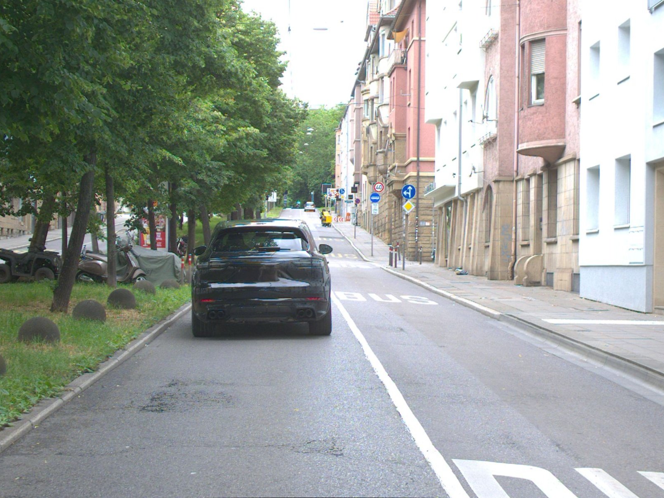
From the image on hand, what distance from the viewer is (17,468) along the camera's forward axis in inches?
358

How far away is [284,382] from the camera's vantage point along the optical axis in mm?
14399

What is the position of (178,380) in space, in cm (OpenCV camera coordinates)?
(-157, 134, 1451)

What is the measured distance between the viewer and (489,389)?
14308mm

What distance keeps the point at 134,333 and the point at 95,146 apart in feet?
13.7

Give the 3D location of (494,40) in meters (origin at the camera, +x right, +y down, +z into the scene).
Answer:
(5.50, -7.02, 48.15)

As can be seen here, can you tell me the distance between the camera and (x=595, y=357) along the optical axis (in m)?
18.9

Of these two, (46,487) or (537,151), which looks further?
(537,151)

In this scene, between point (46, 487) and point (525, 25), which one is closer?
point (46, 487)

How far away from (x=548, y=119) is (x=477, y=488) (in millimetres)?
29661

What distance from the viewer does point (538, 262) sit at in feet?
135

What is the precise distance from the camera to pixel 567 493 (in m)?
8.65

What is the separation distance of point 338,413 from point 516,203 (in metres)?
33.2

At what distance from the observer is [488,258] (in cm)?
4918

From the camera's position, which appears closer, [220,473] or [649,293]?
[220,473]

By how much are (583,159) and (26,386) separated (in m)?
25.2

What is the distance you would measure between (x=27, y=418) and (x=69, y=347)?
572 cm

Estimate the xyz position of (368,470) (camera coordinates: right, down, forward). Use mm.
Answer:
(232, 1414, 9143)

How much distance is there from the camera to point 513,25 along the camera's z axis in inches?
1760

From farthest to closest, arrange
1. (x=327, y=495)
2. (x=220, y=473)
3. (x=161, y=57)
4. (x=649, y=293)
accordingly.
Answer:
(x=649, y=293) > (x=161, y=57) > (x=220, y=473) > (x=327, y=495)

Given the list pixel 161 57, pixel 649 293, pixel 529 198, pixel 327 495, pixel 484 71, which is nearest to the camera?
pixel 327 495

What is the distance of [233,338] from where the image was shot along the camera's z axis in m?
20.4

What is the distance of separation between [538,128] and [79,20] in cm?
2495
